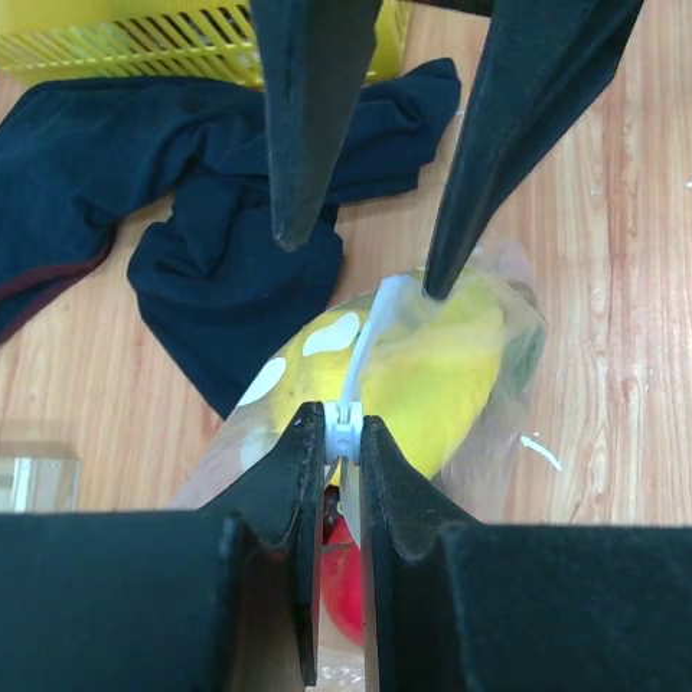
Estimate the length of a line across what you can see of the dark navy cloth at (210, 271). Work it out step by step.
Physical size ≈ 27.1 cm
Edge pixels: (199, 79), (218, 411)
Apparent size = √((218 - 199)² + (411 - 79)²) = 333 px
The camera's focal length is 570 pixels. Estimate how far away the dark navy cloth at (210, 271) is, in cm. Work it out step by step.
Depth = focal length × physical size / apparent size = 570 × 27.1 / 333 = 46.4 cm
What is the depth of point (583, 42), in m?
0.105
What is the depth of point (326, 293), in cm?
41.9
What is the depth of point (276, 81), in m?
0.120
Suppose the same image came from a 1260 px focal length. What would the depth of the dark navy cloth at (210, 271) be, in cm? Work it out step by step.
Depth = focal length × physical size / apparent size = 1260 × 27.1 / 333 = 102.5 cm
